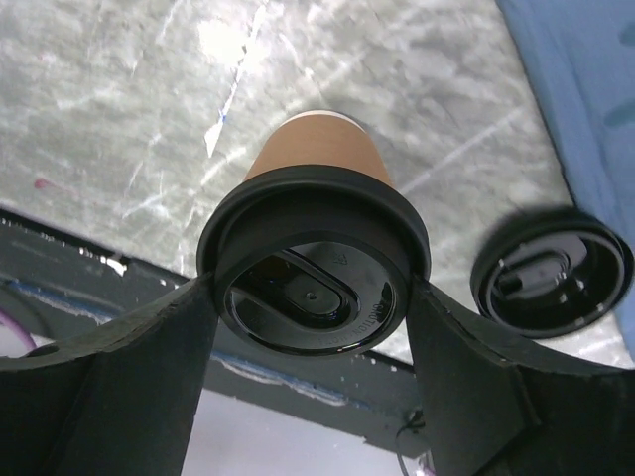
Prompt: I want the depth gap: how far behind point (x=369, y=142) is point (x=63, y=172)? Measure in centimetres.
Response: 4.8

Prompt: Estimate the distance that separates point (x=300, y=263) and point (x=386, y=137). Measure in centimetres.
Response: 11.9

Prompt: Estimate how far from the lens point (x=449, y=322) is. Measure in centimetres.
Response: 9.7

Prompt: Estimate the distance between the camera and point (x=590, y=138). Measure in centimetres.
Response: 21.0

Prompt: Tell me the distance between point (x=63, y=172) and point (x=369, y=142). Measure in centimetres.
Response: 19.5

